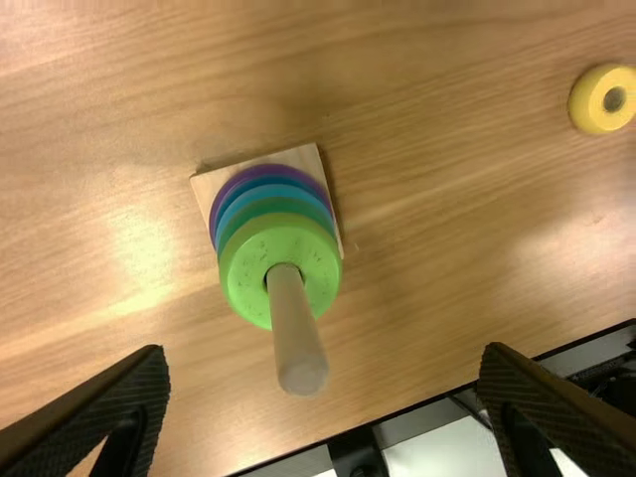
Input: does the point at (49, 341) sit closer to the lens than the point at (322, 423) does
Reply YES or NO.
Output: YES
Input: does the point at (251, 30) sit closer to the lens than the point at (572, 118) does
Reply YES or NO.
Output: YES
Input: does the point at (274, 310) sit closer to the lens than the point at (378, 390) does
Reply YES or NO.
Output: YES
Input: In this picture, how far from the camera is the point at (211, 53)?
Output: 24.1cm
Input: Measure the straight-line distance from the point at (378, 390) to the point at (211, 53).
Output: 29.4cm
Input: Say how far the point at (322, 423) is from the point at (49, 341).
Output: 22.5cm
